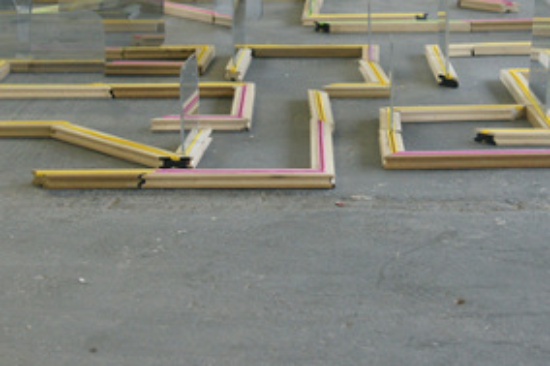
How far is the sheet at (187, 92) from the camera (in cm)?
532.1
